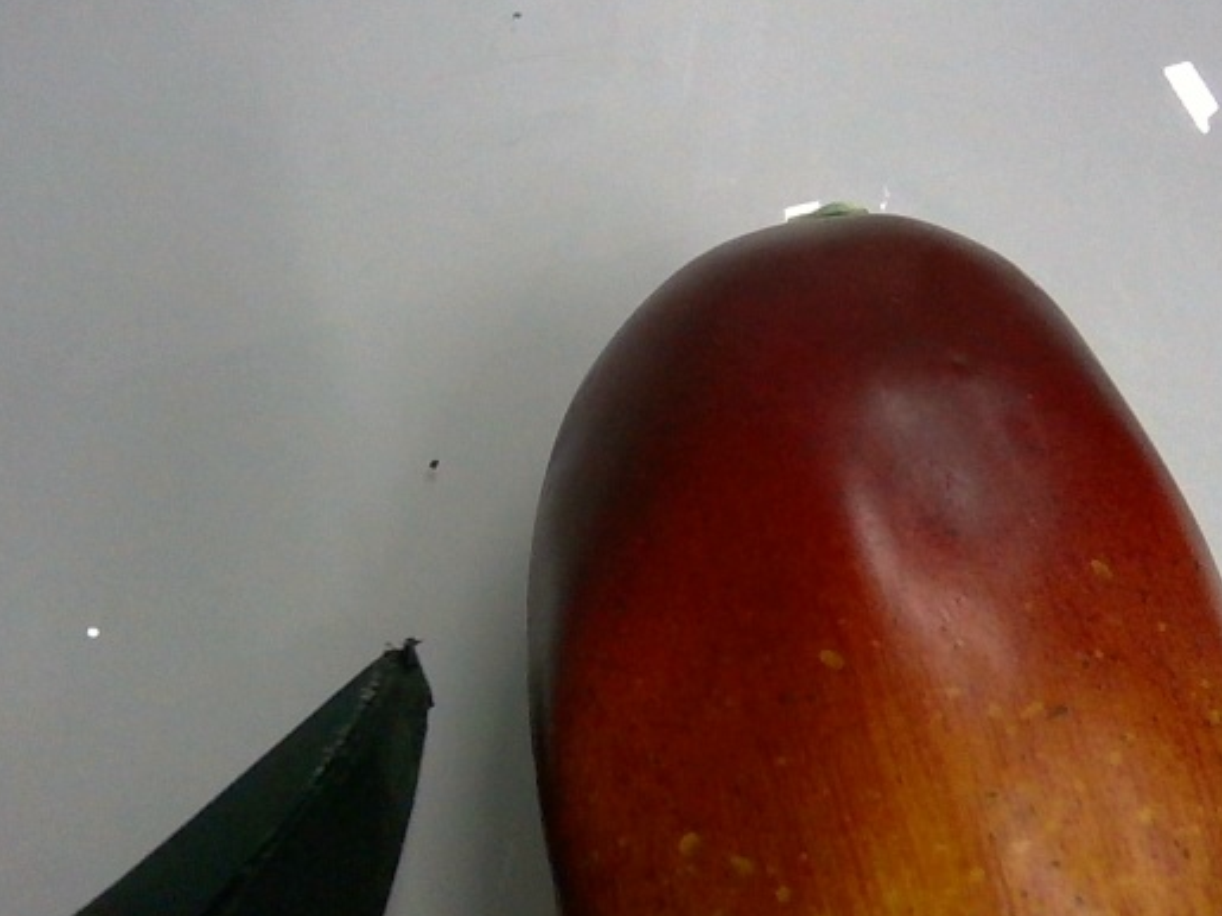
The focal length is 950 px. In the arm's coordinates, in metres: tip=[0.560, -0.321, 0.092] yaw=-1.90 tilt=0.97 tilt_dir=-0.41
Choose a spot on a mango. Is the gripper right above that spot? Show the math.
Mango: at (893, 639)
Spot straight below the gripper: (809, 653)
Gap right in the picture ~ -0.001 m
Gap up in the picture ~ -0.007 m
Picture right, in the arm's axes = (cos(yaw), sin(yaw)) = (cos(-1.90), sin(-1.90)) = (-0.323, -0.946)
Picture up, in the arm's axes = (-sin(yaw), cos(yaw)) = (0.946, -0.323)
Move = gap right * picture right + gap up * picture up = -0.001 * (-0.323, -0.946) + (-0.007) * (0.946, -0.323) = (-0.006, 0.003) m
New position = tip + move = (0.560, -0.321) + (-0.006, 0.003) = (0.554, -0.318) m
Distance to move = sqrt((-0.006)**2 + 0.003**2) = 0.007 m
Lined up (within 0.02 m)? 0.007 < 0.02, so yes
